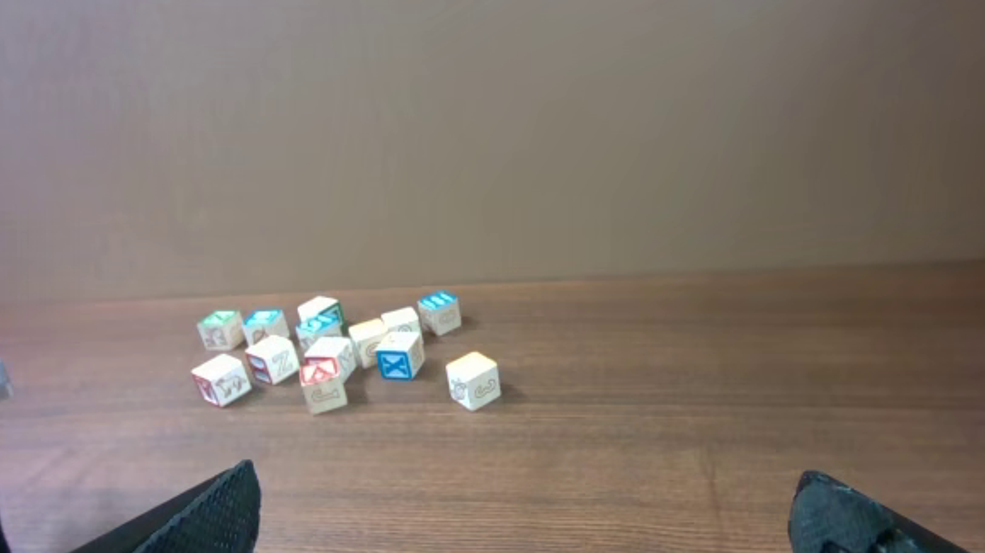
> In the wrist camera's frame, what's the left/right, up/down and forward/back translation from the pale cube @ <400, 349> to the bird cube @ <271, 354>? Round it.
12 cm to the left; 1 cm down; 2 cm forward.
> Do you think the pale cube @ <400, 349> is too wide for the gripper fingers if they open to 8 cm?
No.
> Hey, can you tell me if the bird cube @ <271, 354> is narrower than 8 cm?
Yes.
